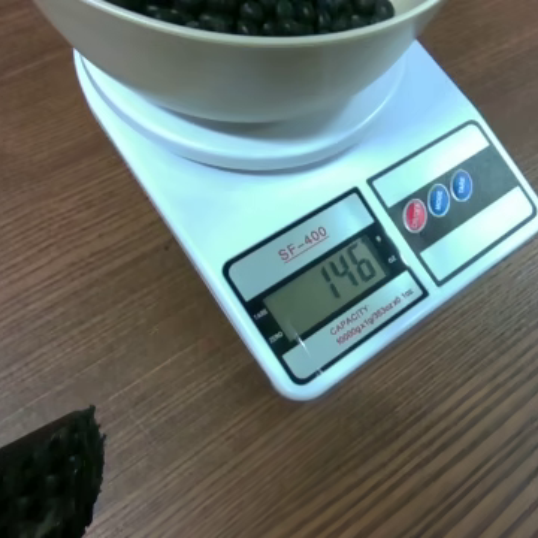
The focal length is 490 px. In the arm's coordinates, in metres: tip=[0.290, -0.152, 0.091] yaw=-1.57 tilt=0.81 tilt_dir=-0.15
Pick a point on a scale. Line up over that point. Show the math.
Scale: pixel (342, 211)
Where the gripper would land: (294, 442)
Error right in the image ~ 0.015 m
Error up in the image ~ 0.092 m
Image right, in the arm's axes = (cos(yaw), sin(yaw)) = (cos(-1.57), sin(-1.57)) = (0.001, -1.000)
Image up, in the arm's axes = (-sin(yaw), cos(yaw)) = (1.000, 0.001)
Move = error right * image right + error up * image up = 0.015 * (0.001, -1.000) + 0.092 * (1.000, 0.001) = (0.092, -0.015) m
New position = tip + move = (0.290, -0.152) + (0.092, -0.015) = (0.382, -0.167) m
Length of the move = sqrt(0.092**2 + (-0.015)**2) = 0.093 m
Lined up before the move (within 0.02 m)? 0.093 >= 0.02, so no
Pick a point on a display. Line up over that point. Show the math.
Display: pixel (332, 283)
Where the gripper would land: (294, 442)
Error right in the image ~ 0.011 m
Error up in the image ~ 0.061 m
Image right, in the arm's axes = (cos(yaw), sin(yaw)) = (cos(-1.57), sin(-1.57)) = (0.001, -1.000)
Image up, in the arm's axes = (-sin(yaw), cos(yaw)) = (1.000, 0.001)
Move = error right * image right + error up * image up = 0.011 * (0.001, -1.000) + 0.061 * (1.000, 0.001) = (0.061, -0.011) m
New position = tip + move = (0.290, -0.152) + (0.061, -0.011) = (0.351, -0.163) m
Length of the move = sqrt(0.061**2 + (-0.011)**2) = 0.062 m
Lined up before the move (within 0.02 m)? 0.062 >= 0.02, so no
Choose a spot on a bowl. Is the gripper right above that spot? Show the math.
Bowl: pixel (223, 76)
Where the gripper would land: (294, 442)
Error right in the image ~ -0.031 m
Error up in the image ~ 0.097 m
Image right, in the arm's axes = (cos(yaw), sin(yaw)) = (cos(-1.57), sin(-1.57)) = (0.001, -1.000)
Image up, in the arm's axes = (-sin(yaw), cos(yaw)) = (1.000, 0.001)
Move = error right * image right + error up * image up = -0.031 * (0.001, -1.000) + 0.097 * (1.000, 0.001) = (0.097, 0.031) m
New position = tip + move = (0.290, -0.152) + (0.097, 0.031) = (0.387, -0.121) m
Length of the move = sqrt(0.097**2 + 0.031**2) = 0.102 m
Lined up (within 0.02 m)? 0.102 >= 0.02, so no
